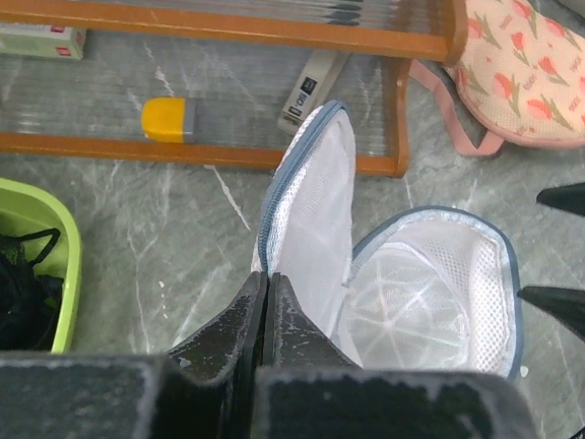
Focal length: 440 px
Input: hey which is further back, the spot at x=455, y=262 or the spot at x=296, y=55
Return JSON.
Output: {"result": "spot at x=296, y=55"}
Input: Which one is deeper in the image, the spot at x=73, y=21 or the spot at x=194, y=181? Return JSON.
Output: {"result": "spot at x=194, y=181"}
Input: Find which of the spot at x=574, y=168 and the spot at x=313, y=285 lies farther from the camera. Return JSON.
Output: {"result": "spot at x=574, y=168"}
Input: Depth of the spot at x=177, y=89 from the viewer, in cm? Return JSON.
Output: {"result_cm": 49.0}
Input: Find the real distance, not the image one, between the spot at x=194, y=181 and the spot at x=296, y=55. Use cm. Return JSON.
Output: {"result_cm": 19.8}
